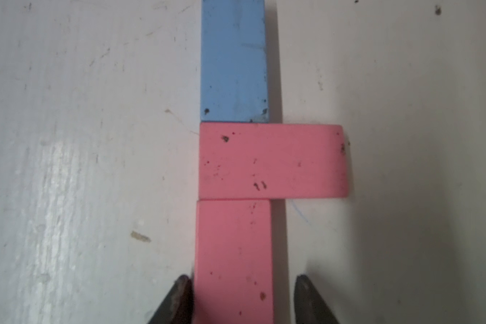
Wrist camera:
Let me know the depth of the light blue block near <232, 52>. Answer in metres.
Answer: It's about 0.10 metres away.
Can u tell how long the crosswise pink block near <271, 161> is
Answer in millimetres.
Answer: Around 59 millimetres long.
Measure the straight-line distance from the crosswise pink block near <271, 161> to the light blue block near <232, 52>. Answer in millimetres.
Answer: ~45 millimetres
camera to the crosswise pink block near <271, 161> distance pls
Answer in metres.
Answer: Maybe 0.09 metres.
